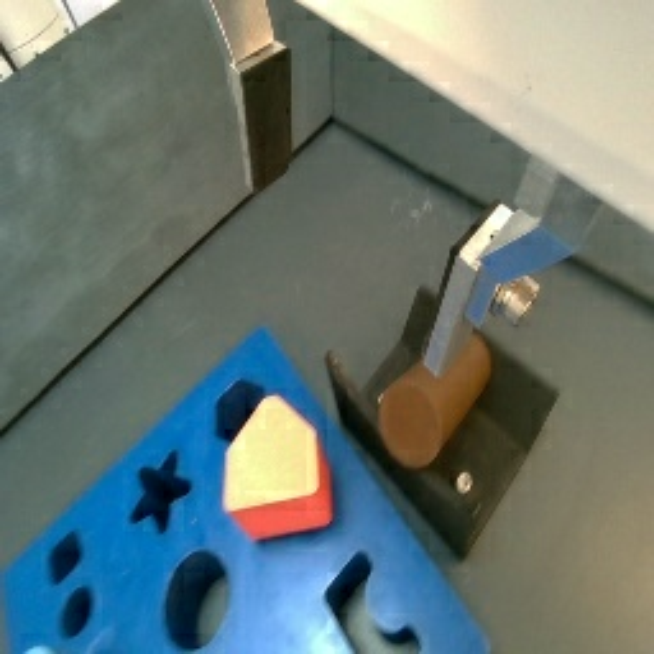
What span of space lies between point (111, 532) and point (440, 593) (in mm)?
220

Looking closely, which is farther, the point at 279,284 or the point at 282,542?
the point at 279,284

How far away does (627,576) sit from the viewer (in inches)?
9.76

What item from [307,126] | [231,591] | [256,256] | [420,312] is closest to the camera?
[231,591]

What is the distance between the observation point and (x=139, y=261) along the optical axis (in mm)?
446

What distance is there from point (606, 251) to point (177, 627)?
396 millimetres

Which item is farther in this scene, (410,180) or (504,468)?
(410,180)

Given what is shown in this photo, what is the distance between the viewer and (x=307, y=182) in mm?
491

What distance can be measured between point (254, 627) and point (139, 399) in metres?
0.23

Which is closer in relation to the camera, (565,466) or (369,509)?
(369,509)

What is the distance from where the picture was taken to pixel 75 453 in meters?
0.38

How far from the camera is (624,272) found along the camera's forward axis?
331 mm

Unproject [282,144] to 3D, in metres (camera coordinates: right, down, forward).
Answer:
(-0.013, -0.050, 0.142)

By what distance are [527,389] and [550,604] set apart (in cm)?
10.4

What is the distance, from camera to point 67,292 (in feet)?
1.38

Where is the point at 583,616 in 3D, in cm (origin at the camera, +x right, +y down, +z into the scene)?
(16.2, 13.2, 24.3)

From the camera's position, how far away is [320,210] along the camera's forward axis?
46.3 centimetres

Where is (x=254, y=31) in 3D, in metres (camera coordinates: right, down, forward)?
(-0.020, -0.068, 0.121)

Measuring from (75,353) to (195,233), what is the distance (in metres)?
0.16

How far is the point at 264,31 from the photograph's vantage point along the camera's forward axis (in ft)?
0.40

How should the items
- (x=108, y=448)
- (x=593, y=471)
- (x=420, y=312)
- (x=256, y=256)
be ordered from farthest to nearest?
(x=256, y=256) > (x=108, y=448) > (x=420, y=312) > (x=593, y=471)

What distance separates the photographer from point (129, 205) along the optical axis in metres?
0.44

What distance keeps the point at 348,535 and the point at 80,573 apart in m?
0.18
